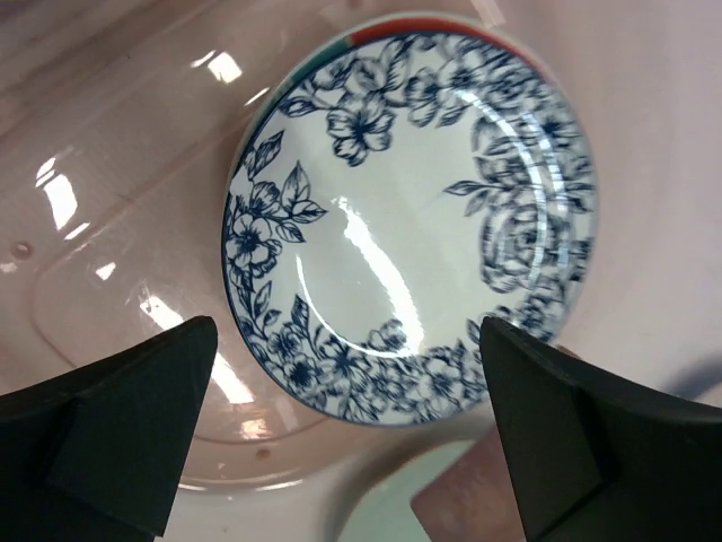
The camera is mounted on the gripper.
<question>What depth would a depth sensor at the camera report for the red-and-teal plate seen at column 440, row 25? Round it.</question>
<answer>0.21 meters</answer>
<question>Pixel column 461, row 497 further away than pixel column 173, row 133? Return a boolean.</question>
<answer>true</answer>
<question>I'd like the distance from the camera to pixel column 413, row 477. Round it.</question>
<answer>0.30 meters</answer>
<question>Measure pixel column 470, row 306 to the red-and-teal plate seen at column 440, row 25, straight line. Round it.</question>
<answer>0.15 meters</answer>
<question>Estimate the camera's range to pixel column 147, row 490. Round it.</question>
<answer>0.10 meters</answer>
<question>What depth does the camera see pixel column 7, row 462 at? Round it.</question>
<answer>0.06 meters</answer>
<question>What's the straight distance from pixel column 173, row 133 over to pixel column 461, row 497? Round it.</question>
<answer>0.26 meters</answer>
